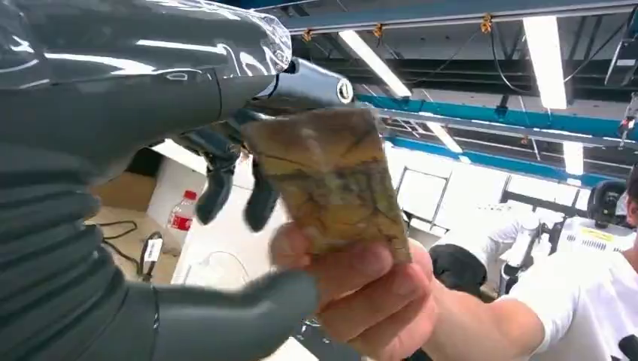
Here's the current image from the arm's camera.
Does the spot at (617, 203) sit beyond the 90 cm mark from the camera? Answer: Yes.
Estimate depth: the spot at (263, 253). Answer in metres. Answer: 0.612 m.
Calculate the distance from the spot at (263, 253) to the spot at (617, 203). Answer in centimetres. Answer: 152.0 cm.
